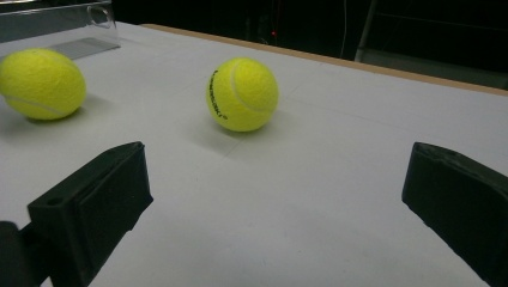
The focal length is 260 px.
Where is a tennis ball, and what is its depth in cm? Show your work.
Pixel: (43, 86)
Opposite edges: (43, 49), (43, 118)
Span in pixels = 118 - 49 = 69 px
Actual span ≈ 6.2 cm
Distance from the camera = focal length * actual span / span in pixels = 260 * 6.2 / 69 = 23.4 cm
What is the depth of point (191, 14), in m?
1.323
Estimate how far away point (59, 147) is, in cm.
22.3
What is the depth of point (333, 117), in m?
0.281
